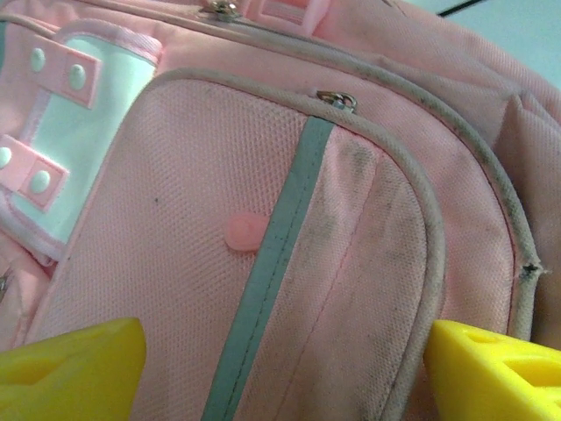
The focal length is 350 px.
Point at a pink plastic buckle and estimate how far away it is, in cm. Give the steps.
Location: (287, 17)
Opposite edges: (247, 18), (323, 18)
Size in the image = 323 − 247 = 76 px
Real size ≈ 3.7 cm
Distance from the camera = focal length × real size ÷ size in the image = 350 × 3.7 ÷ 76 = 17.0 cm
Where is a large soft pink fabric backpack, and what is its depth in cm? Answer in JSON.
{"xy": [287, 183], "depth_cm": 11.2}
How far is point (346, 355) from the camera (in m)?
0.101
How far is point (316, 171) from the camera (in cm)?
10.9
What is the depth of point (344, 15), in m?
0.152
